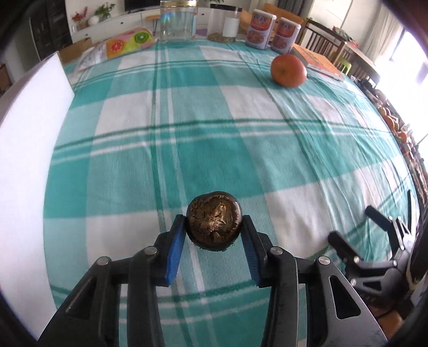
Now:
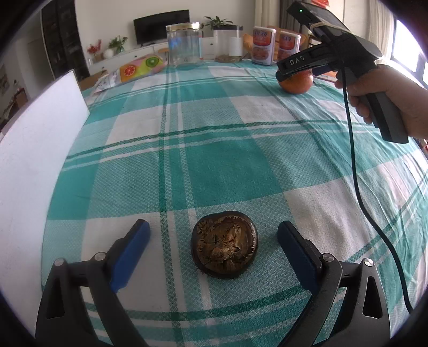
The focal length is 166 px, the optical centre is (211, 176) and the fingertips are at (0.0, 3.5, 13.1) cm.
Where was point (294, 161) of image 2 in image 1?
[277, 163]
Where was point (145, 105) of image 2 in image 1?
[134, 89]
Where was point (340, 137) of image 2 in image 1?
[323, 139]
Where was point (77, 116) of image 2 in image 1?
[62, 102]
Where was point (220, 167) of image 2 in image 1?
[210, 166]
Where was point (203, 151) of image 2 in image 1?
[194, 148]
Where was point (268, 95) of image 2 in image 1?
[259, 87]
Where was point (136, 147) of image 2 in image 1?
[127, 140]
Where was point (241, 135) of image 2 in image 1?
[230, 133]
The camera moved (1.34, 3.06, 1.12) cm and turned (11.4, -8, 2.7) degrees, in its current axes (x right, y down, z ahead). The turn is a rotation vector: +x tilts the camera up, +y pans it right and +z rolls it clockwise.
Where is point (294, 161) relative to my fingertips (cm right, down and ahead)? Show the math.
In image 1: (277, 163)
Lens distortion: small
Corrected for the turn = (277, 163) rotated by (-11.4, 8, -2.7) degrees = (306, 193)
Parallax in y = 193 - 161 = 32 px
Pixels from centre = 193 - 176 = 17 px
Depth = (focal length * move down - pixels from centre * move ahead) / parallax = (166 * 3.06 - 17 * 1.12) / 32 = (507.96 - 19.04) / 32 = 488.92 / 32 = 15.3 cm
Right of the camera ≈ 8.4 cm
Down from the camera ≈ -1.6 cm
Offset = (right, down, depth) - fingertips = (8.4, -1.6, 15.3) - (0.0, 3.5, 13.1) = (8.4, -5.1, 2.2) cm
Would closing now pinch that exact spot? no
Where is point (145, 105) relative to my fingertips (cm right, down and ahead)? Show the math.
In image 1: (134, 89)
Lens distortion: too large to triangulate
Depth by eye ≈ 23.0 cm
Right of the camera ≈ -10.5 cm
Down from the camera ≈ -11.3 cm
Offset = (right, down, depth) - fingertips = (-10.5, -11.3, 23.0) - (0.0, 3.5, 13.1) = (-10.5, -14.8, 9.9) cm
Would closing now pinch that exact spot? no
